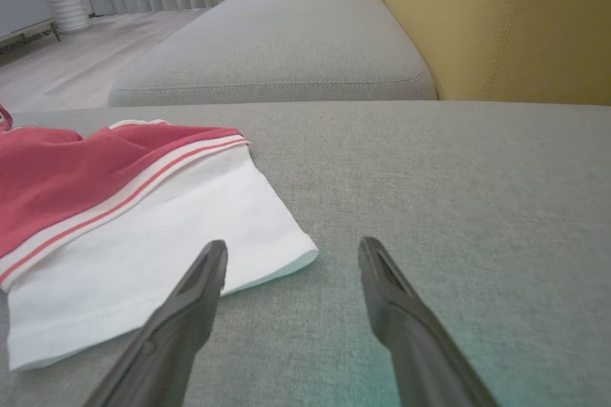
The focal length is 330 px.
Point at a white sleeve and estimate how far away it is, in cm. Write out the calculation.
Location: (148, 249)
Opposite edges: (7, 306), (282, 202)
Span in the image = √((282 - 7)² + (306 - 202)²) = 294 px
True span ≈ 13.7 cm
Distance from the camera = focal length · true span / span in the image = 330 · 13.7 / 294 = 15.4 cm
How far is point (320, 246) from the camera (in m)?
0.162
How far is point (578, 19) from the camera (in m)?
0.346
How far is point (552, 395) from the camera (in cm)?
10.9
